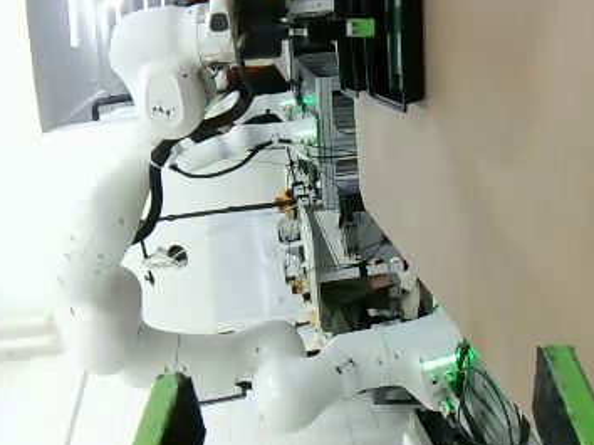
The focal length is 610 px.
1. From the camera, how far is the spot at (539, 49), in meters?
~0.410m
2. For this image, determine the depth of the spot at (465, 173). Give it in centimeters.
~60.1cm
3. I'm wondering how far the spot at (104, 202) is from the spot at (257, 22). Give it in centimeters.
~36.8cm
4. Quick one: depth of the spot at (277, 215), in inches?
~120.2in
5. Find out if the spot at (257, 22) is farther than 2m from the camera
No
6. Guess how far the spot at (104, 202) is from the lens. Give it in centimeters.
~91.5cm
